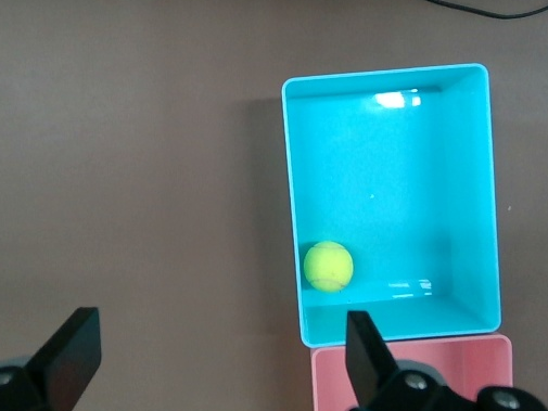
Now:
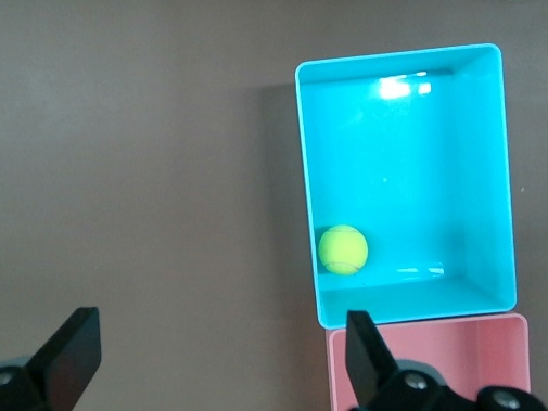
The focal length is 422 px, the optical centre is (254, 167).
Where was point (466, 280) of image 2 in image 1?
[451, 299]
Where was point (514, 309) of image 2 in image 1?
[499, 330]
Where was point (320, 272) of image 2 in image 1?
[304, 289]
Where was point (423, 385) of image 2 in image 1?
on the gripper
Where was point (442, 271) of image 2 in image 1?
[430, 289]
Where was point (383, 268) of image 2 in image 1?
[369, 285]
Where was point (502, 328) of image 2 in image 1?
[487, 349]
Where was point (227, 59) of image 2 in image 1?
[215, 71]
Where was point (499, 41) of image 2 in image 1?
[487, 61]
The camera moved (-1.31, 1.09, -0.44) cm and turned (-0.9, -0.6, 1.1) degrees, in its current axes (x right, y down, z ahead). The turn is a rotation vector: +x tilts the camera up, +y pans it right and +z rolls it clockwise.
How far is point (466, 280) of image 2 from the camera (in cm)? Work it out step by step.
Match in image 1: (451, 299)
Lens distortion: small
Without the rotation = (451, 299) rotated by (0.9, 0.6, -1.1) degrees = (458, 289)
Shift in y = 289 - 280 = 9 px, too small to triangulate
Depth by eye ≈ 58.5 cm
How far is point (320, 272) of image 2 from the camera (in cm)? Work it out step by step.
Match in image 1: (304, 289)
Lens distortion: small
Without the rotation = (304, 289) rotated by (0.9, 0.6, -1.1) degrees = (311, 281)
Shift in x = 311 - 320 = -9 px, too small to triangulate
Depth by eye ≈ 60.0 cm
